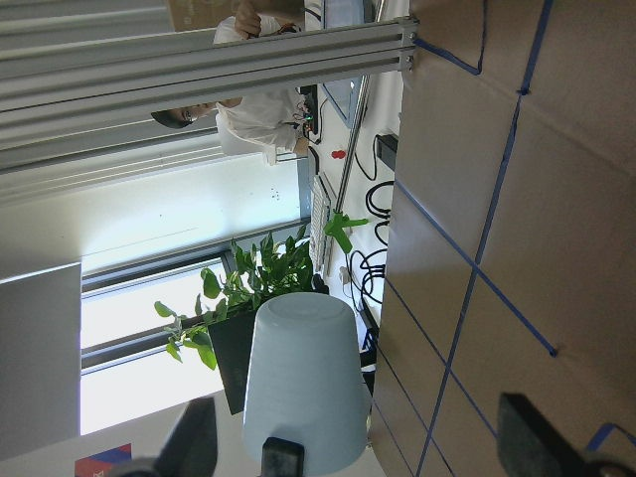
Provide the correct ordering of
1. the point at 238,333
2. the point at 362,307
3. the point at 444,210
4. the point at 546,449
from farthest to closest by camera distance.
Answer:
1. the point at 362,307
2. the point at 238,333
3. the point at 444,210
4. the point at 546,449

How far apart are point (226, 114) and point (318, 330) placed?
5.033ft

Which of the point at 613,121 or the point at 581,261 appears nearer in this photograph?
the point at 613,121

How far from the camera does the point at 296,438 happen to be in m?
0.294

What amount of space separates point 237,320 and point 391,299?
37.9 centimetres

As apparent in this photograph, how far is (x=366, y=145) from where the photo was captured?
1063mm

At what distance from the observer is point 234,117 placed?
1.703 meters

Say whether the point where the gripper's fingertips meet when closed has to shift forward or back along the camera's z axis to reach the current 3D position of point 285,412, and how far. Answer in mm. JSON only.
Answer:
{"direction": "forward", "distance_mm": 134}

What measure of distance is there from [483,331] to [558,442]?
589 mm

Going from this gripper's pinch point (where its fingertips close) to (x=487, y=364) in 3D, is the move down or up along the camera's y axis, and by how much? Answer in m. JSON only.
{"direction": "down", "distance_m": 0.128}

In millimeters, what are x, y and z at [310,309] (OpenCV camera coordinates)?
(-7, 49, 320)

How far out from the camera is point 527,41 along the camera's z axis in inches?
18.03

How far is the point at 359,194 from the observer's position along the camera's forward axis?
119.2 centimetres

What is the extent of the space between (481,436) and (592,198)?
487 millimetres

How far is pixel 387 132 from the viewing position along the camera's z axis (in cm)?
94.8

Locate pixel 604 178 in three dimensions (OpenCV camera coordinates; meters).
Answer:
(0.257, -0.054, 0.416)

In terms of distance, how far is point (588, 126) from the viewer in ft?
1.371

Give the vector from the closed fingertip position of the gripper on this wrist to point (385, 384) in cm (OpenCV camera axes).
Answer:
(15.0, 30.4, 98.9)

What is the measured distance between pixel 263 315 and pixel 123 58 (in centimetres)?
38.3

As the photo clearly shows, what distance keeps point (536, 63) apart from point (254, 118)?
4.446ft

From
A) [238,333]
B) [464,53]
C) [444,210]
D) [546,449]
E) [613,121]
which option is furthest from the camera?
[238,333]

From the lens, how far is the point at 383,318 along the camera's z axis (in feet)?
3.438

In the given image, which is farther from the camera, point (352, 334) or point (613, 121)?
point (613, 121)

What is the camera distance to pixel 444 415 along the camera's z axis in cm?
86.9

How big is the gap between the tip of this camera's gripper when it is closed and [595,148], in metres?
0.375

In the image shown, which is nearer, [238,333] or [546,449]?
[546,449]

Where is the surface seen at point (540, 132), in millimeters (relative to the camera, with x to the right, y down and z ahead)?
(226, -109, 474)
